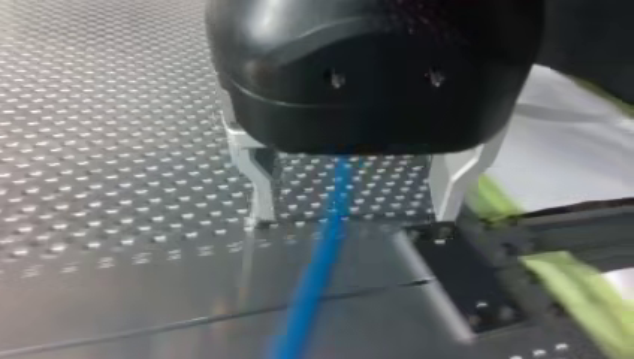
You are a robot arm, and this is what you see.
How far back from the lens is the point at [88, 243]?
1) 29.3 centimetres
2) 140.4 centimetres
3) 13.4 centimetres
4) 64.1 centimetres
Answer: 1) 29.3 centimetres
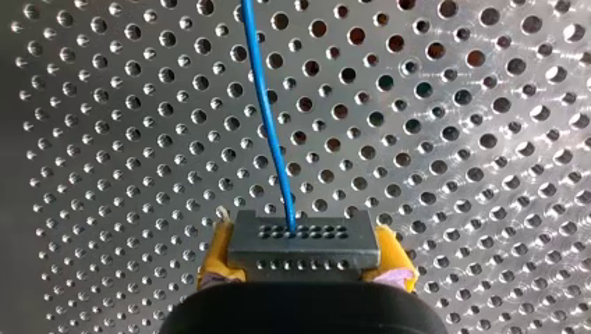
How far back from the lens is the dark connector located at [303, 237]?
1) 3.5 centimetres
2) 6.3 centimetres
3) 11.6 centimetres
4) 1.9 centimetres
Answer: 3) 11.6 centimetres
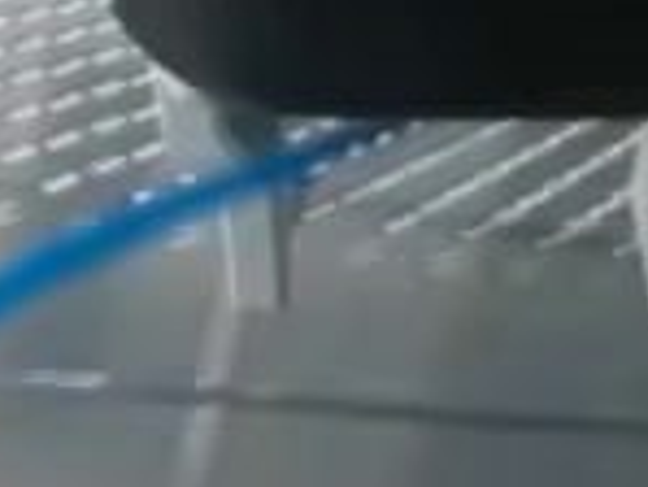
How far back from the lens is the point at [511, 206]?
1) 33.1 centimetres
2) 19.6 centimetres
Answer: 1) 33.1 centimetres
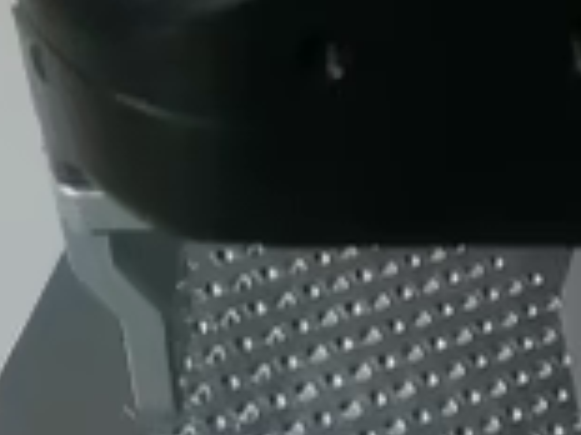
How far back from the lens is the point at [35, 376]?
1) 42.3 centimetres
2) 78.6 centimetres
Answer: 1) 42.3 centimetres
